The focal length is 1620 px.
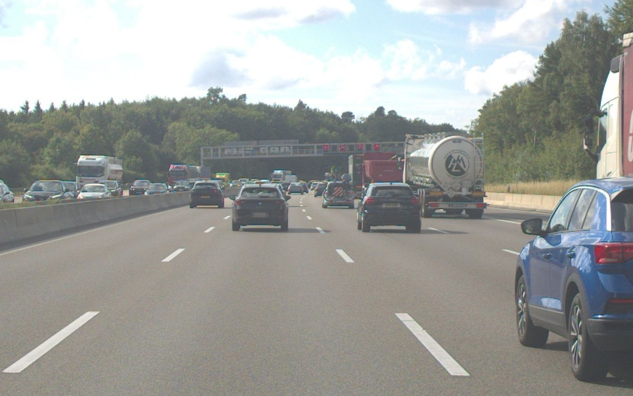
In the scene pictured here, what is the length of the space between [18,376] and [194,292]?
9511 millimetres

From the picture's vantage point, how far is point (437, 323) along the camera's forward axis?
1727 cm

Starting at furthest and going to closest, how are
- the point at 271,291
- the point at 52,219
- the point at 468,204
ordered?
the point at 468,204
the point at 52,219
the point at 271,291

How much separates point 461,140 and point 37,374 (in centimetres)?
5487

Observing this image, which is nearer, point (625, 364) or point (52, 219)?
point (625, 364)

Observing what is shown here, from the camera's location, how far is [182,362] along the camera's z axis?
44.2 feet

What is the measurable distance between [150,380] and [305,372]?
1.33 m

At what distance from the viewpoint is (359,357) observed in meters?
13.9

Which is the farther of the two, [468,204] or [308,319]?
[468,204]

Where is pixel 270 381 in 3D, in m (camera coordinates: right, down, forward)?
(-0.35, 1.38, 12.28)

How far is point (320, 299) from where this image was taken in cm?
2056

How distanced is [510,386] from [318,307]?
7340 mm

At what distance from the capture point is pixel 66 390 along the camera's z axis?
1174 cm

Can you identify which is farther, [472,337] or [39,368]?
[472,337]

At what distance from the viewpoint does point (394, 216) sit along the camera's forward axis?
47.5m

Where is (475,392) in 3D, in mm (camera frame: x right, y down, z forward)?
(1150, 1395, 11725)

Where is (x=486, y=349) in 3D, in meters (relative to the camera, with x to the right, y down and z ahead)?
(1.53, 1.36, 14.68)

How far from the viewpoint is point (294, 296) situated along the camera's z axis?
21.1m

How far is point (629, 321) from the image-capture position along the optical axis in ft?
34.3

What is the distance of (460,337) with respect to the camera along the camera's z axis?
51.6 ft

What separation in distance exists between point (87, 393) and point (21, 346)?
3364 millimetres

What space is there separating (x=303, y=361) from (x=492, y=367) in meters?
1.59

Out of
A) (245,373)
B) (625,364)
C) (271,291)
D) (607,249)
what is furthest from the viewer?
(271,291)
